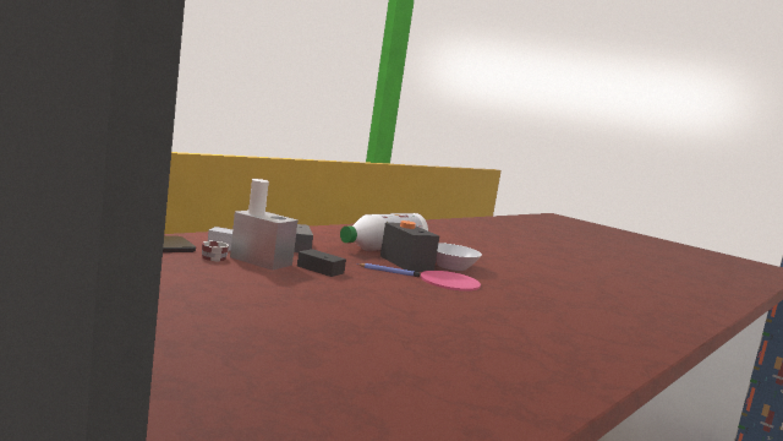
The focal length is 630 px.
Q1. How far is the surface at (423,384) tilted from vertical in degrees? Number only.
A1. 90

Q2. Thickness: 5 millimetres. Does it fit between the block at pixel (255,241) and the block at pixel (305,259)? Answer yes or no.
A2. yes

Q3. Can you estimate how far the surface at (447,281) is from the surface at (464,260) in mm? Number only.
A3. 89

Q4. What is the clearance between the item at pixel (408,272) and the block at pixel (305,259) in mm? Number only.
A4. 55

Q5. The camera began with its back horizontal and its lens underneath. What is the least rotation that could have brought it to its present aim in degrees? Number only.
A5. 80

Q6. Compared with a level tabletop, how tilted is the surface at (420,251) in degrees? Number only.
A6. 90

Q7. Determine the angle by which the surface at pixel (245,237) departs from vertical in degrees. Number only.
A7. 0

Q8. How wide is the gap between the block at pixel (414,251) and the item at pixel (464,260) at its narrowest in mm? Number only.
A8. 11

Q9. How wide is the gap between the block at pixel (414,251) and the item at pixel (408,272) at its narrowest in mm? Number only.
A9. 19

